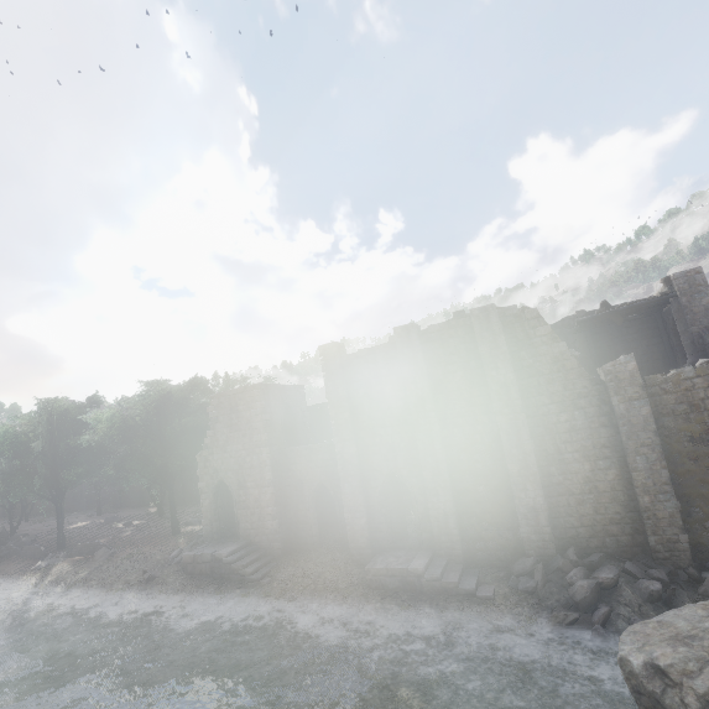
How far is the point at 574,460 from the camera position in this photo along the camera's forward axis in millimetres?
18792

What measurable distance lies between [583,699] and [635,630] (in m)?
3.43

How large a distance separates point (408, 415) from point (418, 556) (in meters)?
7.19

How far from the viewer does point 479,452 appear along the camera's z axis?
2043cm

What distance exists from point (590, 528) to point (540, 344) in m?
8.75

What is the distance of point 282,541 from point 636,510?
18.9 metres

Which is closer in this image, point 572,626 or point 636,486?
point 572,626

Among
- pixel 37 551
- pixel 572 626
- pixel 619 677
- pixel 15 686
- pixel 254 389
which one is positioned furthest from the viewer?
pixel 37 551

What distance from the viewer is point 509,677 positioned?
13.6 meters

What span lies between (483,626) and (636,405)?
11.5 meters

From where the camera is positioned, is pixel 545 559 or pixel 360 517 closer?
pixel 545 559

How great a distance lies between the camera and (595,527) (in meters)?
18.2

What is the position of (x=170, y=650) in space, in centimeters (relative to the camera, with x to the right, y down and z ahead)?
(-830, 1335, 1759)

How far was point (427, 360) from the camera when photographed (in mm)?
22025

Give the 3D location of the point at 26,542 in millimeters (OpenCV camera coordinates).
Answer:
(-27547, 15881, 32616)

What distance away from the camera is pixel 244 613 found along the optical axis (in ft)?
64.3

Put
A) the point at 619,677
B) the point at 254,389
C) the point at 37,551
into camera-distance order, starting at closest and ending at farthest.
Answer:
the point at 619,677
the point at 254,389
the point at 37,551

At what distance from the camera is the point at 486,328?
67.3 feet

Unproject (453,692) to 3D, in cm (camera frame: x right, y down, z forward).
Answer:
(328, 1125, 1317)

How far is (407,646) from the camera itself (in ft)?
51.4

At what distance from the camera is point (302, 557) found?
23.8 meters

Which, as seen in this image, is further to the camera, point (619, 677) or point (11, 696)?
point (11, 696)

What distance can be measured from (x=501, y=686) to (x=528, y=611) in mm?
3965
